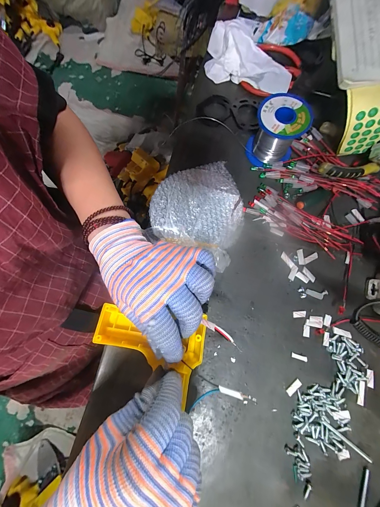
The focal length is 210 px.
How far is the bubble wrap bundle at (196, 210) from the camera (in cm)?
27.1
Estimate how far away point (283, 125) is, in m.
0.25
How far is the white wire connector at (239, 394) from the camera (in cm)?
17.8
